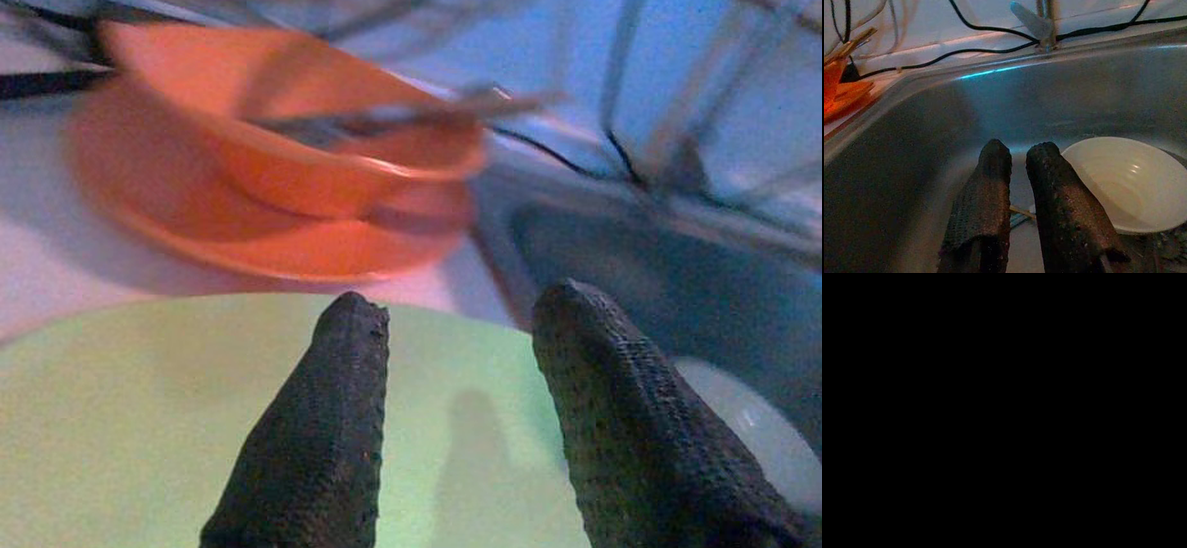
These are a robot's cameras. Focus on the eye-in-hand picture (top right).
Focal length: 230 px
[INFO] range to the white round bowl near (x=1132, y=185): 0.33 meters
[INFO] the spot at (x=1024, y=86) camera range: 0.37 meters
[INFO] the spot at (x=925, y=190) or the spot at (x=908, y=63) nearer camera: The spot at (x=925, y=190)
[INFO] direct distance the white round bowl near (x=1132, y=185)–the spot at (x=1024, y=86): 0.22 meters
[INFO] the spot at (x=1001, y=116) depth (from camera): 0.40 meters
[INFO] dist the spot at (x=1001, y=116) to the spot at (x=982, y=39): 0.15 meters
